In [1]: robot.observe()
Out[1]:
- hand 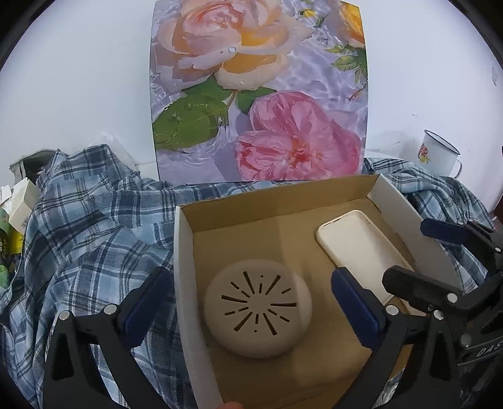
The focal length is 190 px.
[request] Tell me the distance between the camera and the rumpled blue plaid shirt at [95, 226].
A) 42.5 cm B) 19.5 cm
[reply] B)
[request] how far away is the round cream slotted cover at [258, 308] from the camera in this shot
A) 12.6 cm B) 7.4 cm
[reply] A)
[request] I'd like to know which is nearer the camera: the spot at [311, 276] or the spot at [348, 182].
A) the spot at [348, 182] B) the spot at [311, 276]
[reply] B)
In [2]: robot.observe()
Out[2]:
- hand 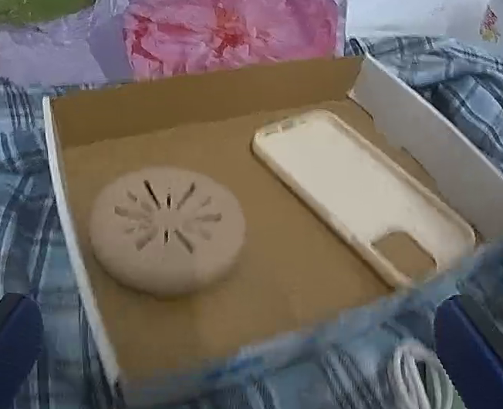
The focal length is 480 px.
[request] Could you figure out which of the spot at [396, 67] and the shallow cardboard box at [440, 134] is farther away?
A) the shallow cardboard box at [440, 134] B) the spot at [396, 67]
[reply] B)
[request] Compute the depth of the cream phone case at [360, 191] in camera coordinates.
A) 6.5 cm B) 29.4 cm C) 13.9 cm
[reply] B)
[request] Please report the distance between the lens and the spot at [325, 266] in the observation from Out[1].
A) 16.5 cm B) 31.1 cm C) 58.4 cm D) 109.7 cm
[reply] A)
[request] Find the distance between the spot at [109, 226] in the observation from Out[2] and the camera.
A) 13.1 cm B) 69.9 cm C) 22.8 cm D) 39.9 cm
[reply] C)
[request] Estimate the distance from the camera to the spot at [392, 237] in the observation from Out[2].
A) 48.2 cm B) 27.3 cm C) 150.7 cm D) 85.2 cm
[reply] B)
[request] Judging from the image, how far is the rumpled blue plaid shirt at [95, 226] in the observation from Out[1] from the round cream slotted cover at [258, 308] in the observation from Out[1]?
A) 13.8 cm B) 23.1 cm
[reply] B)
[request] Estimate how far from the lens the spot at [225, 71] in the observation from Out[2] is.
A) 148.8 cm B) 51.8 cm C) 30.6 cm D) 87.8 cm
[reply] C)
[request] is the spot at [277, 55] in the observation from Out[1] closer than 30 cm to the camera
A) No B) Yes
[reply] B)
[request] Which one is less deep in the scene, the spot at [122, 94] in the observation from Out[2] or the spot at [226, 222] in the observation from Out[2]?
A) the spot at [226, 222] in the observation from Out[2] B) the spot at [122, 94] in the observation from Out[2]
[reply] A)
